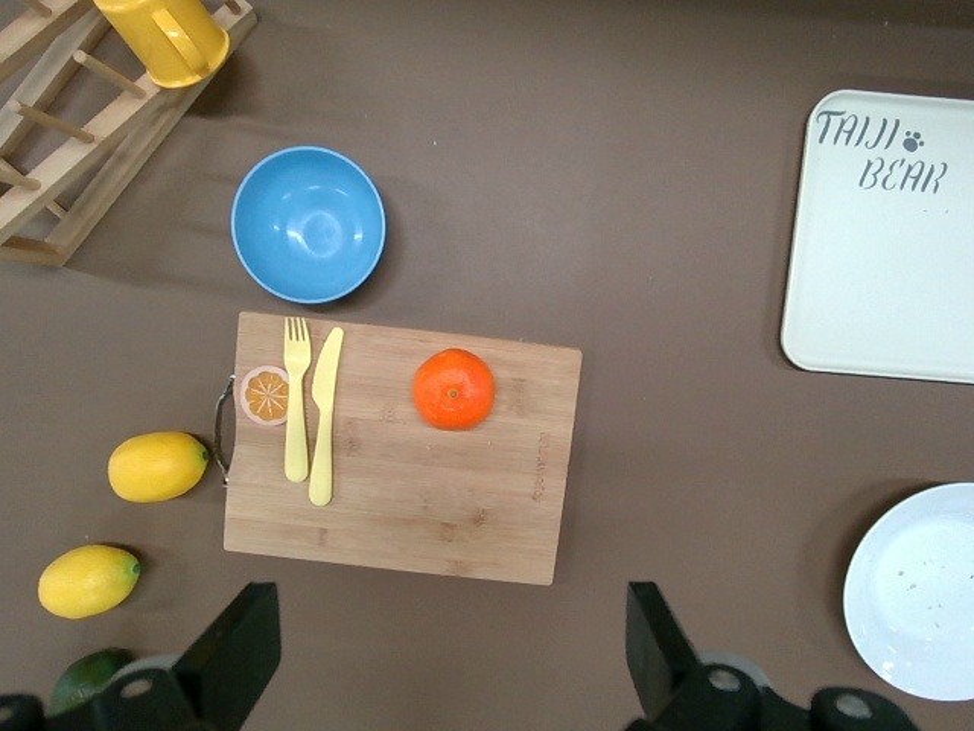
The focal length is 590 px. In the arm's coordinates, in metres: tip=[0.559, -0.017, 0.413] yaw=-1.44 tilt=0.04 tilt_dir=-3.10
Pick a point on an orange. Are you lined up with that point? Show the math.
Orange: at (454, 381)
Spot straight below the gripper: (481, 391)
Offset right in the picture ≈ -0.024 m
Offset up in the picture ≈ 0.009 m
Picture right, in the arm's axes = (cos(yaw), sin(yaw)) = (cos(-1.44), sin(-1.44)) = (0.130, -0.991)
Picture up, in the arm's axes = (-sin(yaw), cos(yaw)) = (0.991, 0.130)
Move = offset right × picture right + offset up × picture up = -0.024 × (0.130, -0.991) + 0.009 × (0.991, 0.130) = (0.006, 0.025) m
New position = tip + move = (0.559, -0.017) + (0.006, 0.025) = (0.565, 0.008) m
Distance to move = √(0.006² + 0.025²) = 0.026 m
Lined up (within 0.02 m)? 0.026 ≥ 0.02, so no
